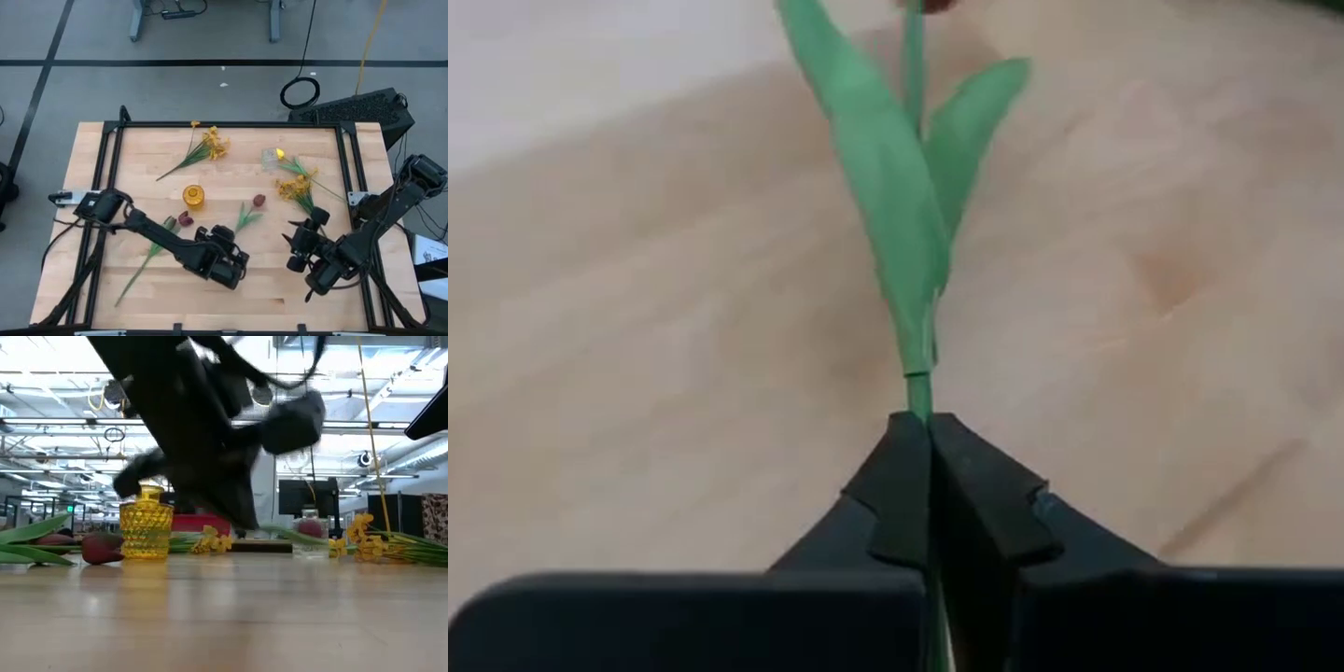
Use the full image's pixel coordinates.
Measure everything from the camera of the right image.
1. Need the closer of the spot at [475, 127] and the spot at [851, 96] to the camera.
the spot at [851, 96]
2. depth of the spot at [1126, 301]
around 17.4 centimetres
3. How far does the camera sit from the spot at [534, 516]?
around 12.3 centimetres
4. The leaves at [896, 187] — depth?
around 12.6 centimetres
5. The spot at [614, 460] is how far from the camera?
around 13.1 centimetres
